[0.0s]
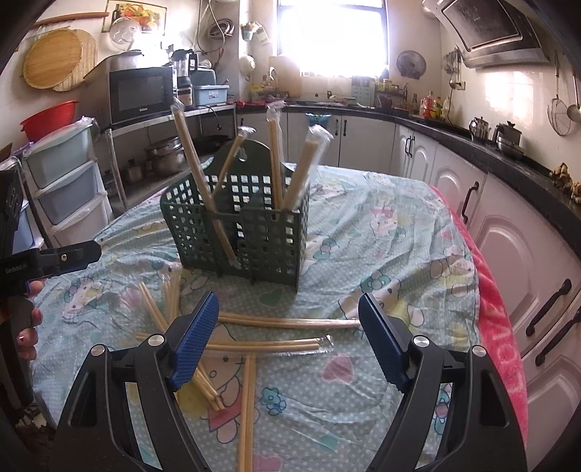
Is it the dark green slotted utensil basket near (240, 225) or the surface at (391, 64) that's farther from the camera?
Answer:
The surface at (391, 64).
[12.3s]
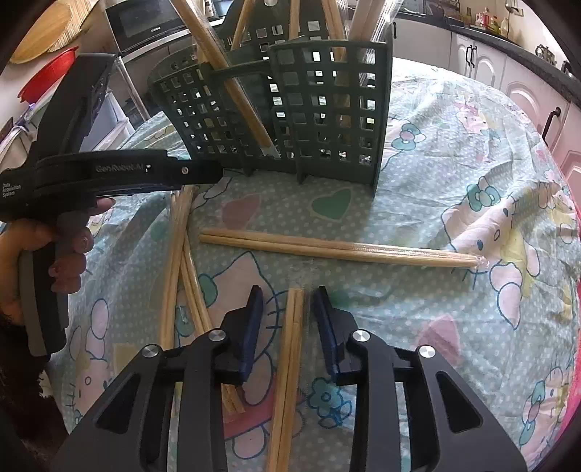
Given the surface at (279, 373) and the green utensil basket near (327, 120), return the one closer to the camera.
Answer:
The surface at (279, 373).
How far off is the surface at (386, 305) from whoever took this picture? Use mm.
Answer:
108 mm.
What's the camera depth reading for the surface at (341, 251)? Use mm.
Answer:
126 mm.
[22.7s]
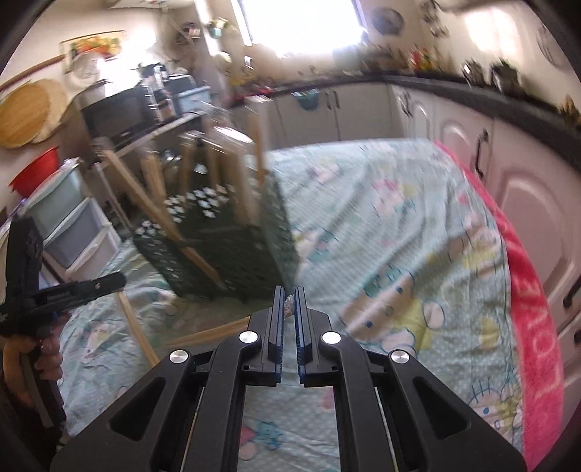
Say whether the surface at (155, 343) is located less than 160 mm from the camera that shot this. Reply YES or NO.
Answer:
NO.
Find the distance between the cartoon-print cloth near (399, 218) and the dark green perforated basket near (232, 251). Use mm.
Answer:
230 mm.
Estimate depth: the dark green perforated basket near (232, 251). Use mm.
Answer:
195 mm.
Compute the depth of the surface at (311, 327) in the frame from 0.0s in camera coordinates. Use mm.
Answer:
218 mm.
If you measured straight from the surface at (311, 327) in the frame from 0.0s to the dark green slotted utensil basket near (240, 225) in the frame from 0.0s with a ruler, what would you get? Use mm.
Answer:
132 mm.
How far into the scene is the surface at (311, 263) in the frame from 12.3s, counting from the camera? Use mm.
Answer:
130 mm.
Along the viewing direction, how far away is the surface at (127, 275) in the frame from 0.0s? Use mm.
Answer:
277 mm.
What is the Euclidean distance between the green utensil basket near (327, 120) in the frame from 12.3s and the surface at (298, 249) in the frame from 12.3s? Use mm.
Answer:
81 mm.
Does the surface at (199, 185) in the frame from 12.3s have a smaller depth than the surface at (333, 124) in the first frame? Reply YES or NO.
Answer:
YES.
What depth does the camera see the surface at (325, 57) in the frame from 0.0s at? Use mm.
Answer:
1624 mm.
